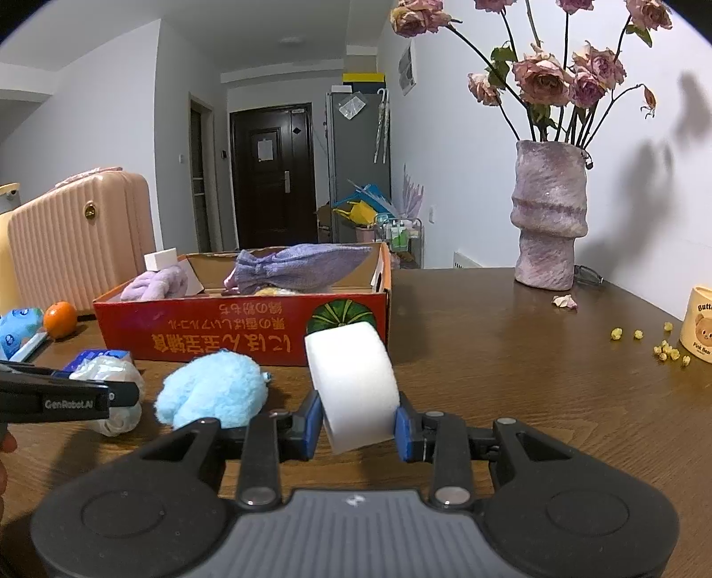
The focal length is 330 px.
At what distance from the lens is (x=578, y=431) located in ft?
0.62

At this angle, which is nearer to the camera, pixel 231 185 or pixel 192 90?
pixel 192 90

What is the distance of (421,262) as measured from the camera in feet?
6.66

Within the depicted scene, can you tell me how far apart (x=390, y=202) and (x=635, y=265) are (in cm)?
254.0

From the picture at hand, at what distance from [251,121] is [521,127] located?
420.7 cm

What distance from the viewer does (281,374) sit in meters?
0.28

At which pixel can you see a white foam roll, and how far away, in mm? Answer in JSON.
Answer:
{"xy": [351, 382], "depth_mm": 118}

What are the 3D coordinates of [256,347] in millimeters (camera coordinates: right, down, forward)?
(-88, 24, 284)

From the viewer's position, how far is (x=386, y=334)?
0.27 metres

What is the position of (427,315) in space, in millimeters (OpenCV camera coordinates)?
(84, -6, 389)

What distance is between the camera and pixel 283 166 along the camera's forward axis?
13.573 feet

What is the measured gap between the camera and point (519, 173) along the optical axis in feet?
1.45

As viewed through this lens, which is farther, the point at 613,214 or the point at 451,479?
the point at 613,214

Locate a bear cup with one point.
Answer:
(700, 324)

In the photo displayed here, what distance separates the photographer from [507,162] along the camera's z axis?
2.925 ft

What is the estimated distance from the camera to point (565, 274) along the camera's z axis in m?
0.45

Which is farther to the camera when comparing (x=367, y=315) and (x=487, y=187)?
(x=487, y=187)

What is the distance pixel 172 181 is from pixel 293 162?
2.09 meters

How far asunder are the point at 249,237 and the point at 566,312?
15.197ft
